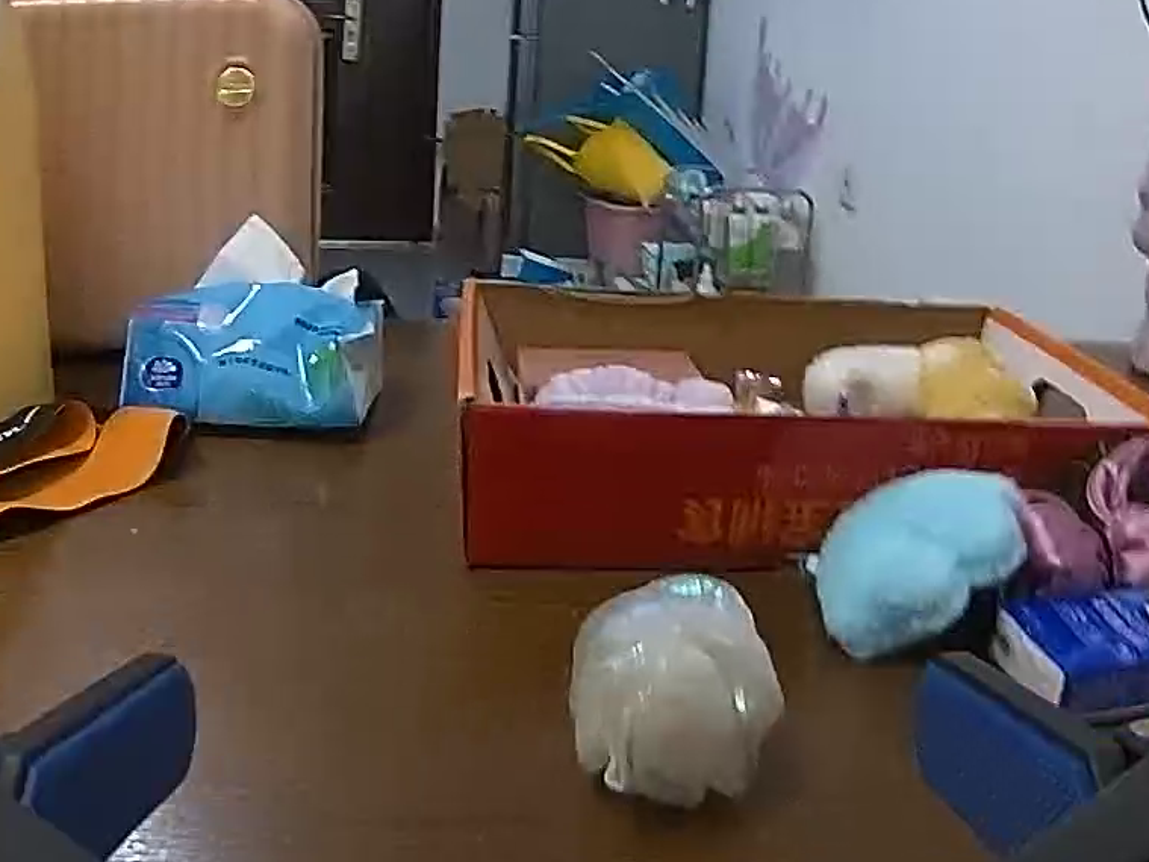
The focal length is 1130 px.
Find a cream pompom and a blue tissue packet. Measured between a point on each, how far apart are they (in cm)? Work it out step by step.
Cream pompom: at (674, 691), depth ≈ 29.1 cm
Blue tissue packet: at (252, 359), depth ≈ 57.2 cm
Difference across the image ≈ 21.1 cm
Depth difference = 57.2 - 29.1 = 28.1 cm
Straight-line distance = √(difference across the image² + depth difference²) = √(21.1² + 28.1²) = 35.1 cm
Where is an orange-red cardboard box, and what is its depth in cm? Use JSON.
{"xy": [762, 505], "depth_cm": 45.4}
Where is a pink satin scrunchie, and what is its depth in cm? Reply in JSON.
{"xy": [1146, 505], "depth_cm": 43.3}
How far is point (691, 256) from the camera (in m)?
2.440
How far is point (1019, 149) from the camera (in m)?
1.482
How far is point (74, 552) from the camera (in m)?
0.438
